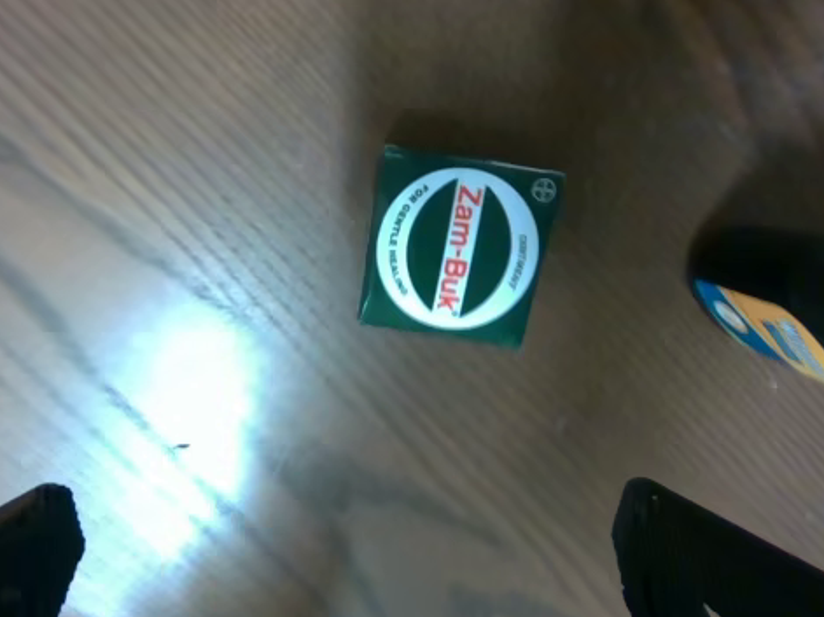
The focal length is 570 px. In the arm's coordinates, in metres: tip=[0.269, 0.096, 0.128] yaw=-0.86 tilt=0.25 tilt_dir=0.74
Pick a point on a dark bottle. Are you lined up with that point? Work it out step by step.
Dark bottle: at (789, 285)
Going straight down, the gripper lands at: (333, 325)
Offset right in the picture ≈ 0.139 m
Offset up in the picture ≈ 0.027 m
Picture right, in the arm's axes = (cos(yaw), sin(yaw)) = (cos(-0.86), sin(-0.86)) = (0.652, -0.758)
Picture up, in the arm's axes = (-sin(yaw), cos(yaw)) = (0.758, 0.652)
Move = offset right × picture right + offset up × picture up = 0.139 × (0.652, -0.758) + 0.027 × (0.758, 0.652) = (0.111, -0.088) m
Target = tip + move = (0.269, 0.096) + (0.111, -0.088) = (0.380, 0.008) m
Length of the move = √(0.111² + (-0.088)²) = 0.142 m
Lined up (within 0.02 m)? 0.142 ≥ 0.02, so no
